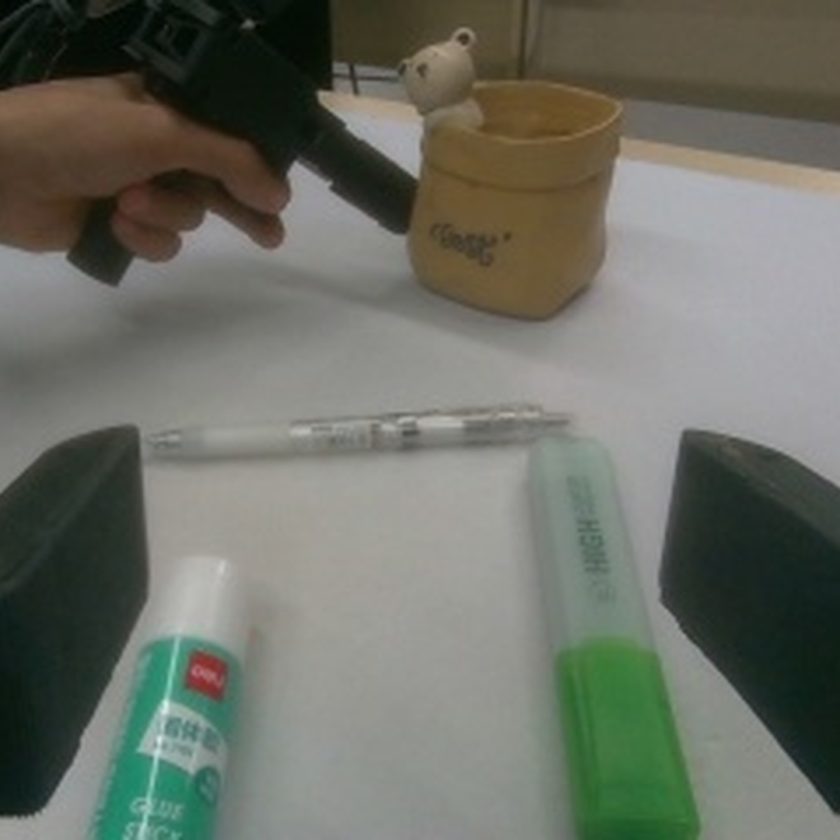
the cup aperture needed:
2.9 inches
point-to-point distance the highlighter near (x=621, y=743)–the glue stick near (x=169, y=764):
3.7 inches
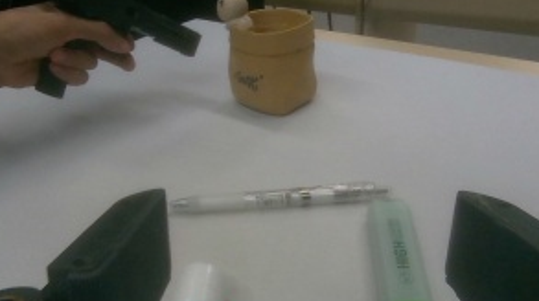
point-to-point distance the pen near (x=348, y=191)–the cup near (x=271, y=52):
5.7 inches
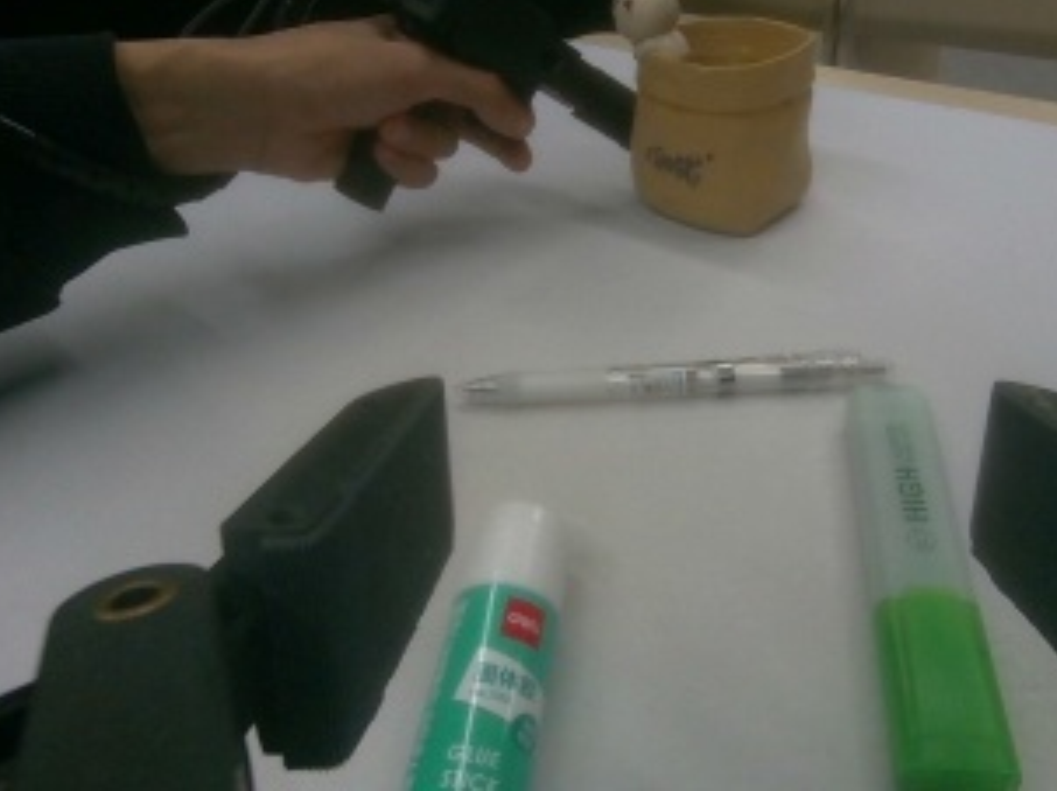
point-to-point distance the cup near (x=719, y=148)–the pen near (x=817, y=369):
4.6 inches
